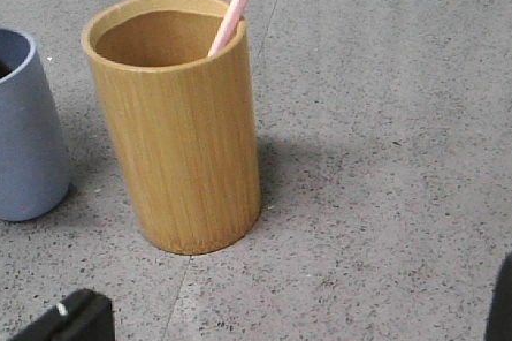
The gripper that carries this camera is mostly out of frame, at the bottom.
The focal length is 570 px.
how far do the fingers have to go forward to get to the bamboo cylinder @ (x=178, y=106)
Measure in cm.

16.8 centimeters forward.

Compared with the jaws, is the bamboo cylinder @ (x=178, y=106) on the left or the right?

Left!

